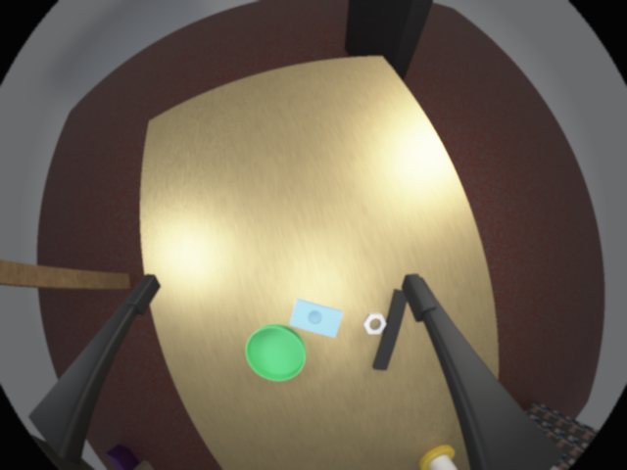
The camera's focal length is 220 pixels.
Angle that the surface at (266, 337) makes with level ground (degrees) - 0 deg
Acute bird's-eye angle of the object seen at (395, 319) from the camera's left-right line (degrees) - 76 deg
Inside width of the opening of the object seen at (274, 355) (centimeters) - 9.3 cm
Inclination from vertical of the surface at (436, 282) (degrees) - 90 deg
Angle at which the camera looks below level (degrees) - 80 deg
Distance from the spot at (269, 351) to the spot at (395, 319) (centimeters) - 21.4 cm
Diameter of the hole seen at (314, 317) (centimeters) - 2.2 cm
